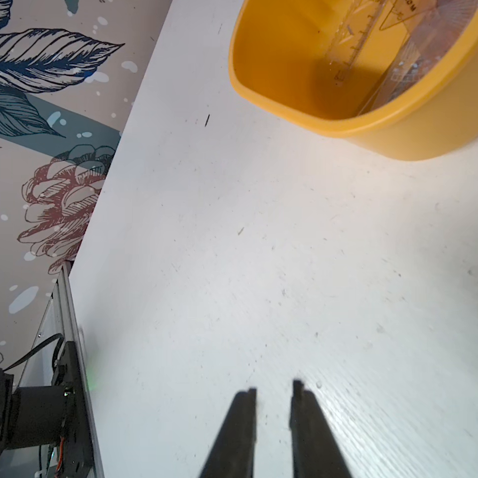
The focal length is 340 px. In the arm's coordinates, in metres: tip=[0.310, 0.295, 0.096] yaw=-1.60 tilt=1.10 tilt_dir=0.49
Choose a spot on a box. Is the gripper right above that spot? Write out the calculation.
Box: pixel (437, 121)
Spot straight below the gripper: (401, 397)
Offset right in the picture ~ 0.047 m
Offset up in the picture ~ 0.092 m
Picture right, in the arm's axes = (cos(yaw), sin(yaw)) = (cos(-1.60), sin(-1.60)) = (-0.029, -1.000)
Picture up, in the arm's axes = (-sin(yaw), cos(yaw)) = (1.000, -0.029)
Move = offset right * picture right + offset up * picture up = 0.047 * (-0.029, -1.000) + 0.092 * (1.000, -0.029) = (0.091, -0.050) m
New position = tip + move = (0.310, 0.295) + (0.091, -0.050) = (0.401, 0.245) m
Length of the move = sqrt(0.091**2 + (-0.050)**2) = 0.104 m
Lined up (within 0.02 m)? 0.104 >= 0.02, so no
